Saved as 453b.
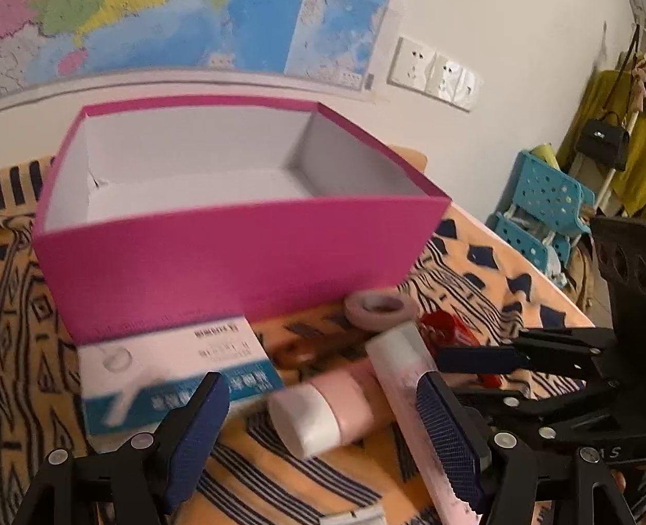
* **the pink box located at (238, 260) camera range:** 18 centimeters
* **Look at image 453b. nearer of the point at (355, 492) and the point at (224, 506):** The point at (224, 506)
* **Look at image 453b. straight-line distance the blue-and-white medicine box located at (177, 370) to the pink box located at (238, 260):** 8 centimeters
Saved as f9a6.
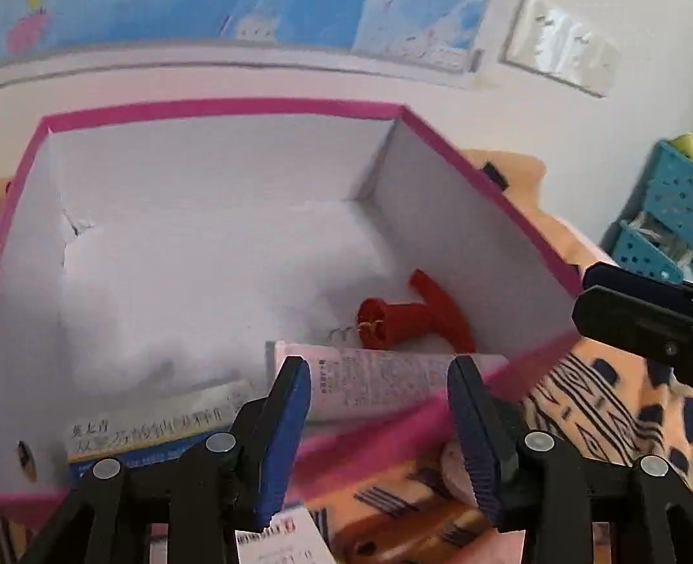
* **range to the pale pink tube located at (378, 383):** 24 centimeters
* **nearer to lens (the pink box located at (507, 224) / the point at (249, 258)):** The pink box located at (507, 224)
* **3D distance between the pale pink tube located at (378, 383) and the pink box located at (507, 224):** 14 centimeters
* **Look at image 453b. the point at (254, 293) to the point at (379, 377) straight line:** 10 centimeters
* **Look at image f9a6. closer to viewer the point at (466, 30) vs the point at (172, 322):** The point at (172, 322)
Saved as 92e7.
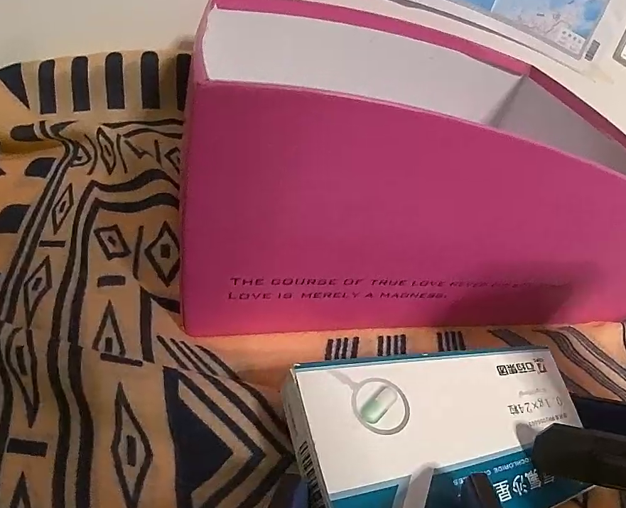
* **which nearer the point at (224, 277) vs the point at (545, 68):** The point at (224, 277)
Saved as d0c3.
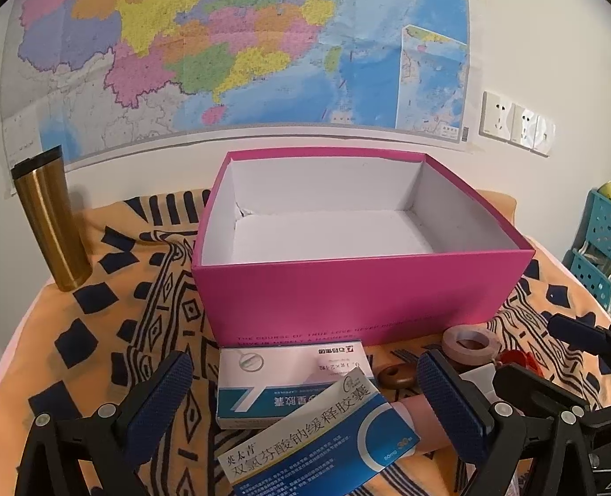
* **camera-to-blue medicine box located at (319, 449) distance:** 12 centimeters
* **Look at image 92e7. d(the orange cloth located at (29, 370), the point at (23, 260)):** 9 centimeters
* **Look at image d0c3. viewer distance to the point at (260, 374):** 19 centimeters
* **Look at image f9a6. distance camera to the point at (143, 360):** 23 centimeters
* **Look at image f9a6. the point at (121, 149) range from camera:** 25 centimeters
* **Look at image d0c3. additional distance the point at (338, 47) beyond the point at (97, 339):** 11 centimeters
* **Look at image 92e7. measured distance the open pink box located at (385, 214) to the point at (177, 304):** 10 centimeters
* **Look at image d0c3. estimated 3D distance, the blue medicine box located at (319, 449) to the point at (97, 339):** 25 centimeters
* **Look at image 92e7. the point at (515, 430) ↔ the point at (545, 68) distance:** 45 centimeters
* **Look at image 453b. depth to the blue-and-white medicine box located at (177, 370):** 17 centimeters
